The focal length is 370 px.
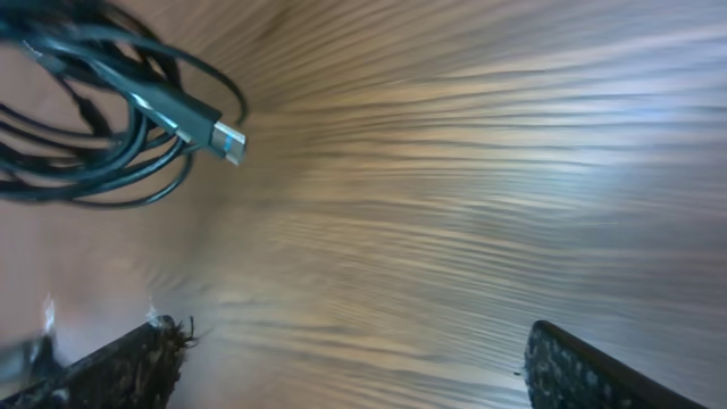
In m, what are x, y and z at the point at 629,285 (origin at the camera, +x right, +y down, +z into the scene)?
(0.118, 0.036, 0.160)

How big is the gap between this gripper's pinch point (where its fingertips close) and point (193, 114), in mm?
116

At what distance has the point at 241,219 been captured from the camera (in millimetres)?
331

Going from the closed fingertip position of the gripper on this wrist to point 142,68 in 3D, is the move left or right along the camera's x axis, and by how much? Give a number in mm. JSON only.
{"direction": "left", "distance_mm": 85}

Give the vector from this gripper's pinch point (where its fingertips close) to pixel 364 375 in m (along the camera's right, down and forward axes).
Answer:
(0.003, 0.087, 0.163)

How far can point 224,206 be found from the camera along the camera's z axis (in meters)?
0.346

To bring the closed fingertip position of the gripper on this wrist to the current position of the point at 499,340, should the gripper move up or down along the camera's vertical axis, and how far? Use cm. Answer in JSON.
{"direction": "down", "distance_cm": 3.9}

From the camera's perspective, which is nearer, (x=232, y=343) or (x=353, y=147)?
(x=353, y=147)

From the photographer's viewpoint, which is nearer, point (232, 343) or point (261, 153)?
point (261, 153)

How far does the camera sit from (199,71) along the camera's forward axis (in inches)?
13.88

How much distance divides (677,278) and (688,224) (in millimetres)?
23

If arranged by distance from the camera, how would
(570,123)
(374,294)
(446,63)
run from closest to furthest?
(570,123) < (446,63) < (374,294)

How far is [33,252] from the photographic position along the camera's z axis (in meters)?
0.761

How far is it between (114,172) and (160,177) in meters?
0.280

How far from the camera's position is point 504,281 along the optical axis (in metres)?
0.193

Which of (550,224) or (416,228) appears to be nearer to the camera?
(550,224)

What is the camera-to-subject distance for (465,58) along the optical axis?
19.6 centimetres

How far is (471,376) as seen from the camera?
20.8cm

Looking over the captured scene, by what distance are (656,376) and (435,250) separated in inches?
4.42

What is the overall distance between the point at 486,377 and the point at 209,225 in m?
0.282

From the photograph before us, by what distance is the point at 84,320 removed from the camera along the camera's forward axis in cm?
64.5

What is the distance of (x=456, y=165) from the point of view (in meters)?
0.204

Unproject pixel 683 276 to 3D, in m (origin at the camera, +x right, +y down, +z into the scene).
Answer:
(0.131, 0.030, 0.149)

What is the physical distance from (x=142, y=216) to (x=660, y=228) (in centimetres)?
50.3

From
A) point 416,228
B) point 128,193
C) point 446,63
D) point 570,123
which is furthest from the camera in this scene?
point 128,193

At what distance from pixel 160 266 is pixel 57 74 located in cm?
34.9

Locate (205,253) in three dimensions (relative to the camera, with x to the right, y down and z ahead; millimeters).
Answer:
(-159, 52, 375)
